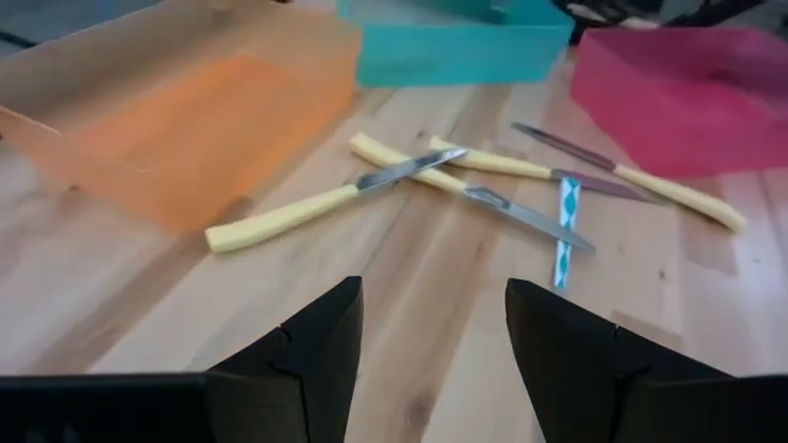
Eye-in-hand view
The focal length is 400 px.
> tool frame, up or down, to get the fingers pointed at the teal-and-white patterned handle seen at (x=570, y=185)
down
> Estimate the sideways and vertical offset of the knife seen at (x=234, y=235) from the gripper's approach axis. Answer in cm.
12.1 to the left, then 4.3 down
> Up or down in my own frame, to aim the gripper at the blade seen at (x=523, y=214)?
down
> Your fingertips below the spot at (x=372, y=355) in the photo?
no
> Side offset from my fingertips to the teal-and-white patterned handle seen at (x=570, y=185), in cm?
13.6 to the right
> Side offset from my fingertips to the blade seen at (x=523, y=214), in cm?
8.7 to the right
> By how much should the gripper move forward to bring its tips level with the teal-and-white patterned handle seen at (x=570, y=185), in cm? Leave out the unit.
23.3
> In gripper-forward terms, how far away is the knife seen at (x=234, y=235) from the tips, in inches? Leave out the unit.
6.1
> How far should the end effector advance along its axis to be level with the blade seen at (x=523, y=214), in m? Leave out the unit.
0.197
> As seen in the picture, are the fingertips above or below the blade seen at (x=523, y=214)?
below
